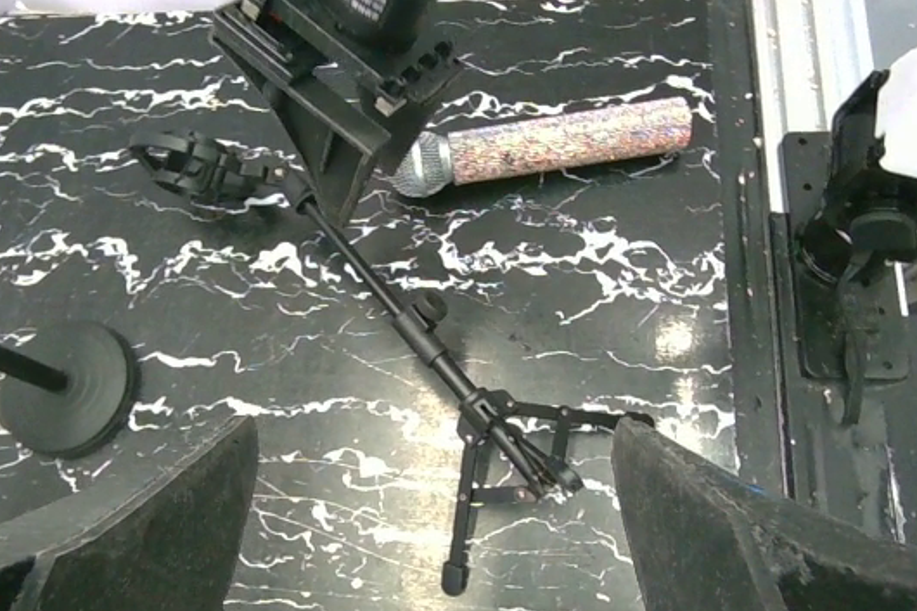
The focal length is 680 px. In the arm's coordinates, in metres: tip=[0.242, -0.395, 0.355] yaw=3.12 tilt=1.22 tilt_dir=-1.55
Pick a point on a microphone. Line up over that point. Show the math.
Microphone: at (537, 146)
Spot straight below the gripper: (492, 544)
Offset right in the picture ≈ 0.041 m
Offset up in the picture ≈ 0.288 m
Picture right, in the arm's axes = (cos(yaw), sin(yaw)) = (cos(3.12), sin(3.12)) = (-1.000, 0.022)
Picture up, in the arm's axes = (-sin(yaw), cos(yaw)) = (-0.022, -1.000)
Move = offset right · picture right + offset up · picture up = 0.041 · (-1.000, 0.022) + 0.288 · (-0.022, -1.000) = (-0.047, -0.287) m
New position = tip + move = (0.242, -0.395) + (-0.047, -0.287) = (0.195, -0.682) m
Length of the move = √((-0.047)² + (-0.287)²) = 0.291 m
Already lined up (within 0.02 m)? 0.291 ≥ 0.02, so no
